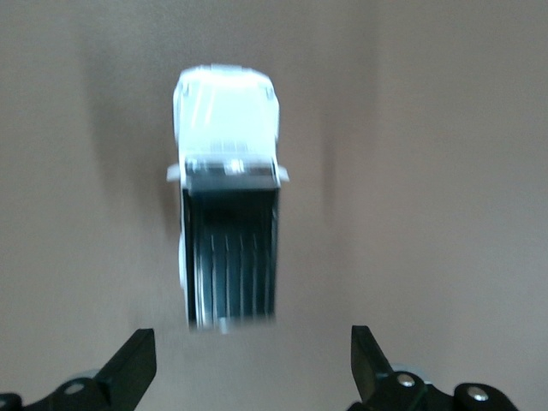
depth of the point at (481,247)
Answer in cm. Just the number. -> 24.5
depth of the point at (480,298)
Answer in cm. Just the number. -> 25.8
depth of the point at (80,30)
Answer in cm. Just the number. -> 15.5
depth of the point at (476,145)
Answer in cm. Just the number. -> 22.0
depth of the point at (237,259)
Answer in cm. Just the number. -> 13.8
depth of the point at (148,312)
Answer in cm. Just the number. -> 20.0
